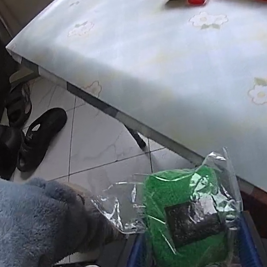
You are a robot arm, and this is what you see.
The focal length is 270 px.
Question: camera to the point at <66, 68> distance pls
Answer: approximately 14.1 in

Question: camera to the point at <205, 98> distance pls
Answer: approximately 9.1 in

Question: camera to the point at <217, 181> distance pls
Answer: approximately 4.3 in

